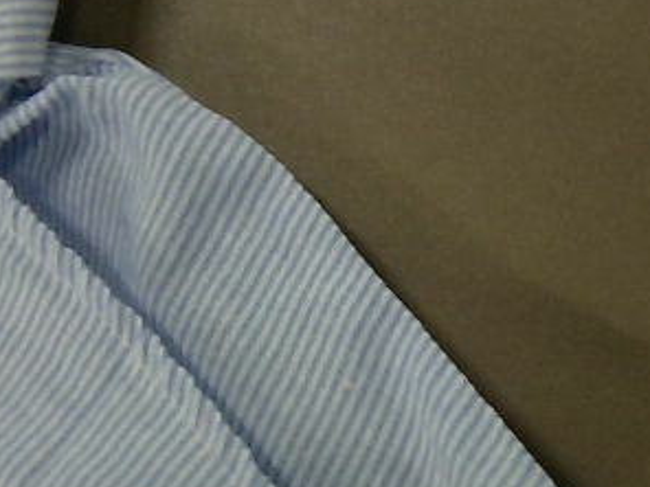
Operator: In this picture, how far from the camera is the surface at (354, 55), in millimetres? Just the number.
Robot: 203
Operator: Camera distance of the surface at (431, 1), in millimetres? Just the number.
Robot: 199
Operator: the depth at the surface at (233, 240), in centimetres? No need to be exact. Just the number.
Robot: 20
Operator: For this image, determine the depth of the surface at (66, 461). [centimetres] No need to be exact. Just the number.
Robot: 19
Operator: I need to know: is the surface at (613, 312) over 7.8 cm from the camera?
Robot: Yes
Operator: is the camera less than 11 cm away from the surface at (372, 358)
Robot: No
